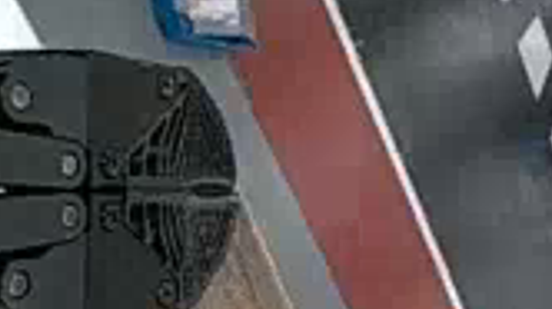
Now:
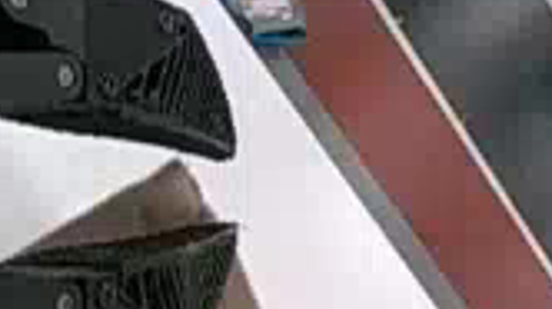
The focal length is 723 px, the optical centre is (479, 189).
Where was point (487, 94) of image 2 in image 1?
[434, 131]
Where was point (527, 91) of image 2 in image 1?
[477, 134]
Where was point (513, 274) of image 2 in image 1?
out of view
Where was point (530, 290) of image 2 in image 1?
out of view
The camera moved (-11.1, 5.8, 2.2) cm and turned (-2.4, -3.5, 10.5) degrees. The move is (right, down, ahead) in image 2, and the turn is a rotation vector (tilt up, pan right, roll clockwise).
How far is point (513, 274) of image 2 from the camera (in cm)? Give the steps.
Same point in image 1: out of view, so can't triangulate
Estimated depth ~ 306.4 cm
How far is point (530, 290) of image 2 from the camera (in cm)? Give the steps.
Same point in image 1: out of view, so can't triangulate
Estimated depth ~ 316.0 cm
